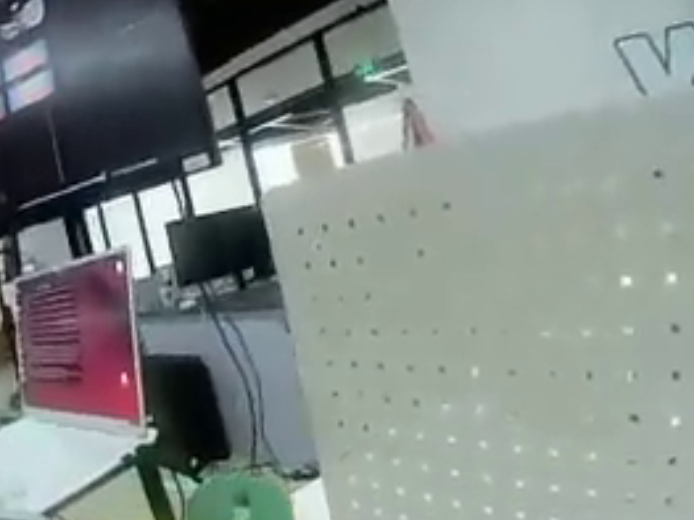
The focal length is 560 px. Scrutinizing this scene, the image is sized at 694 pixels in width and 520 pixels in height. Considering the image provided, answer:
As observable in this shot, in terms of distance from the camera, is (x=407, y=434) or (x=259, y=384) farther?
(x=259, y=384)

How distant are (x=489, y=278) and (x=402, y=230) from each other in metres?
0.067

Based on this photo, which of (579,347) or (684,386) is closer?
(684,386)

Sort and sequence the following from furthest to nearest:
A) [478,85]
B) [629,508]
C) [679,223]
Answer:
[478,85]
[629,508]
[679,223]

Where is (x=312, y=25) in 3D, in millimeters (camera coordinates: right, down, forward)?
(-211, -1834, 4102)

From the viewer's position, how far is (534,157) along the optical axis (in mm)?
292

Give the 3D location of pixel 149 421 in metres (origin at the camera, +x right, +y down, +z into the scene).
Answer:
(-0.248, 0.207, 0.661)

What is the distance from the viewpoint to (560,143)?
0.281 m

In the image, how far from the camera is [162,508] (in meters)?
0.819

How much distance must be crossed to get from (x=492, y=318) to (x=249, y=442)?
8.381 ft

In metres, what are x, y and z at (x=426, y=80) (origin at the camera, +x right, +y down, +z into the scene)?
(0.450, -0.960, 2.900)

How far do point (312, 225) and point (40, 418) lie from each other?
0.663 metres

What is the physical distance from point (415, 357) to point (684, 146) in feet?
0.726

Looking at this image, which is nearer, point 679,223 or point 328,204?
point 679,223

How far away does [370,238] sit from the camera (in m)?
0.380

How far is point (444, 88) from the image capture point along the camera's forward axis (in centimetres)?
285.0

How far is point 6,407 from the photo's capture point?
3.916 meters

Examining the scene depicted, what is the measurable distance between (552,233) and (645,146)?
0.072 m

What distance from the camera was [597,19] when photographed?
2378mm

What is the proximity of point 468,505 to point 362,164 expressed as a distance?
249 mm

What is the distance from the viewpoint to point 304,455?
257.7 cm

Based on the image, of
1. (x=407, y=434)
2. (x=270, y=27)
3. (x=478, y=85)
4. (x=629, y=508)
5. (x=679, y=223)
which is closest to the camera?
(x=679, y=223)

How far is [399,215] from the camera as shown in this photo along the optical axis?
35.9 centimetres
